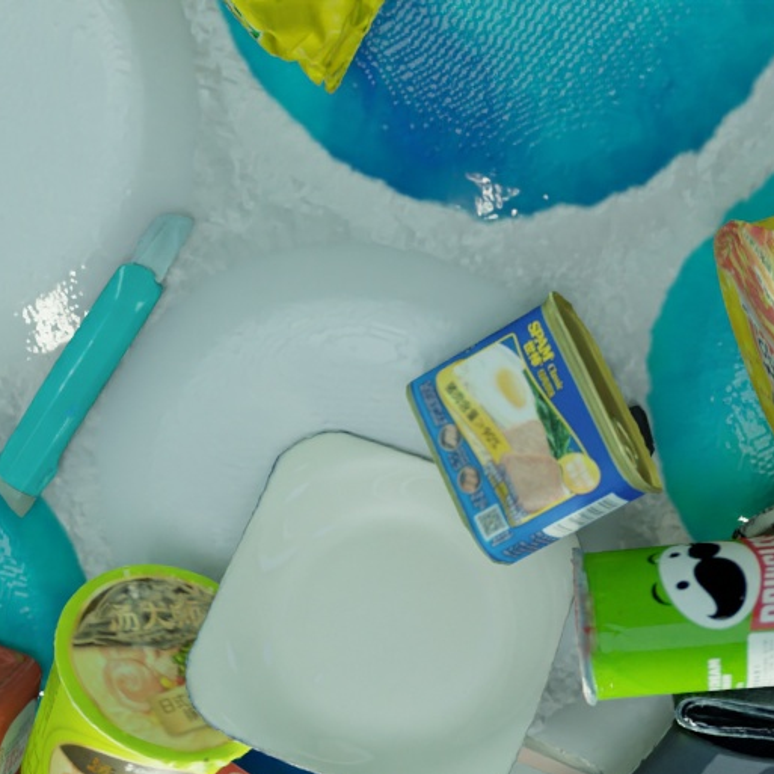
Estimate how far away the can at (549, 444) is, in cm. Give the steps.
Endpoints: (485, 337), (582, 529)
Physical span ≈ 10.0 cm
Span in pixels = √((582 − 485)² + (529 − 337)²) = 215 px
Focal length ≈ 1380 px
Distance = focal length × physical span / span in pixels = 1380 × 10.0 / 215 = 64.2 cm
